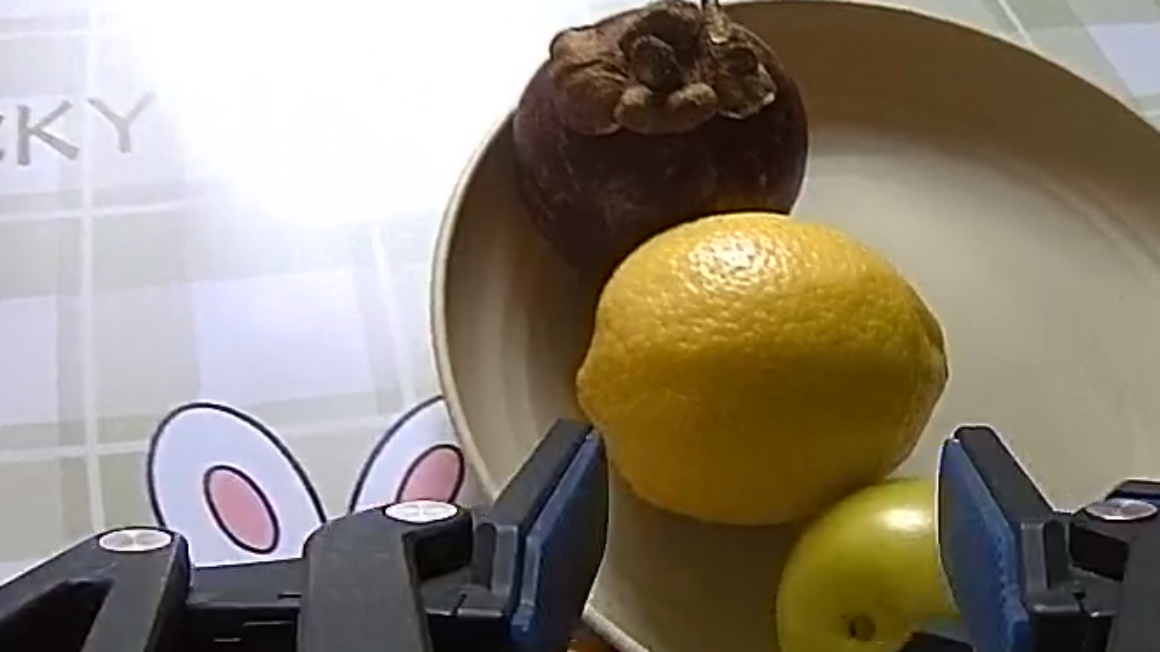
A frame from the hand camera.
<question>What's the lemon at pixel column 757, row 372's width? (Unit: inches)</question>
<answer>2.3 in</answer>
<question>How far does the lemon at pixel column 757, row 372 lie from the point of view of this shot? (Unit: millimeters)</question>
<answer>204 mm</answer>
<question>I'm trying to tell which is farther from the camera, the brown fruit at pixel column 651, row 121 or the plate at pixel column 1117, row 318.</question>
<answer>the plate</answer>
